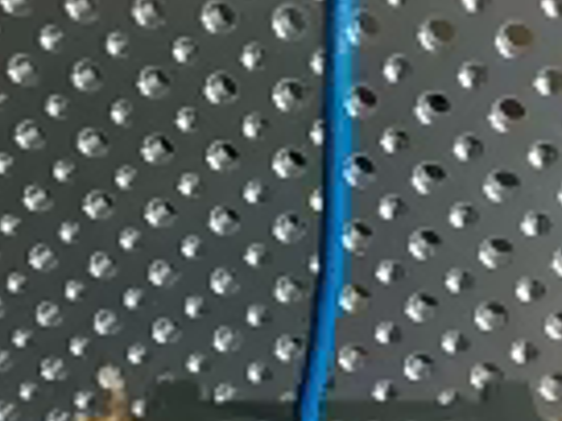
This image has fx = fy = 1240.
* **range to the point at (365, 373) (inches):** 14.6
* **the point at (547, 381) depth value (inches):** 14.0
* **the point at (485, 319) range from camera (inches):** 14.0
* **the point at (22, 381) or the point at (444, 191) farther away:** point at (22, 381)
* **the point at (444, 191) / the point at (547, 381) distance (inches):** 2.6
* **the point at (295, 191) ↔ the point at (485, 319) distance (inches):** 2.6
* **estimated depth of the point at (295, 191) (inches):** 14.0
